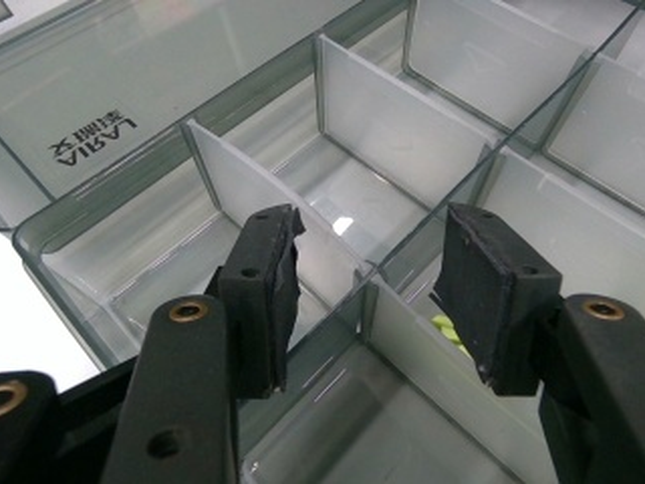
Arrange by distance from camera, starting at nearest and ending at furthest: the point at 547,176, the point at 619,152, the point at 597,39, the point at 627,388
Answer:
the point at 627,388 → the point at 547,176 → the point at 619,152 → the point at 597,39

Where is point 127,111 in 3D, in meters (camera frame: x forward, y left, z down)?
(0.178, 0.078, -0.052)

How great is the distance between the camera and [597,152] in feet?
0.47

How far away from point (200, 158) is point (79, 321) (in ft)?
0.19

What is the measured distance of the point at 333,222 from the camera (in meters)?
0.15

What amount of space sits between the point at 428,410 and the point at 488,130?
10.7cm

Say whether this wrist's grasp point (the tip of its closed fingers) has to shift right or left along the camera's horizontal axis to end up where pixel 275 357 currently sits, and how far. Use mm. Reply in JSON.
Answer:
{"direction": "left", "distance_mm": 22}

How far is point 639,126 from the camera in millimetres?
126

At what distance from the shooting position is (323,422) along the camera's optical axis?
11.6cm

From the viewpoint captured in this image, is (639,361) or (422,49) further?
(422,49)

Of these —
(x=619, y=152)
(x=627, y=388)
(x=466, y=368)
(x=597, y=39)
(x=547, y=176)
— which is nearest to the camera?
(x=627, y=388)

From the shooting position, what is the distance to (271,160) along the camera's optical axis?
0.16 meters

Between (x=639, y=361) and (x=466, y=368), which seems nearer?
(x=639, y=361)

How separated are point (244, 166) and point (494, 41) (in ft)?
0.32

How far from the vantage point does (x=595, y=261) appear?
0.11m

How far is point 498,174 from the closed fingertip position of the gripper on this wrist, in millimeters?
38

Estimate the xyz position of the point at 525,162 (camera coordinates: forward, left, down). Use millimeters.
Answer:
(105, -50, -19)

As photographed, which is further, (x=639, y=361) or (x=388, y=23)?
(x=388, y=23)

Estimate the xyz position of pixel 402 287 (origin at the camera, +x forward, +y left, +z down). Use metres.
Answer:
(0.131, -0.024, 0.014)

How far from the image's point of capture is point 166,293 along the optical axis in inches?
5.38

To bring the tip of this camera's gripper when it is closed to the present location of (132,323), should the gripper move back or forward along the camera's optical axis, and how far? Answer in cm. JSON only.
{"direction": "forward", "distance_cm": 2.0}

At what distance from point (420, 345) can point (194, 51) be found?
16.6 cm

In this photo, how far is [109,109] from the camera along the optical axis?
0.587 ft

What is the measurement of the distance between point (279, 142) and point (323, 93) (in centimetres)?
2.7

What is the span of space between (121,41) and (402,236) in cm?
15.8

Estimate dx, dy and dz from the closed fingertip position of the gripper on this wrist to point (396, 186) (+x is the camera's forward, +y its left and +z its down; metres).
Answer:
(0.042, -0.011, -0.022)

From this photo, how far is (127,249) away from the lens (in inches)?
5.70
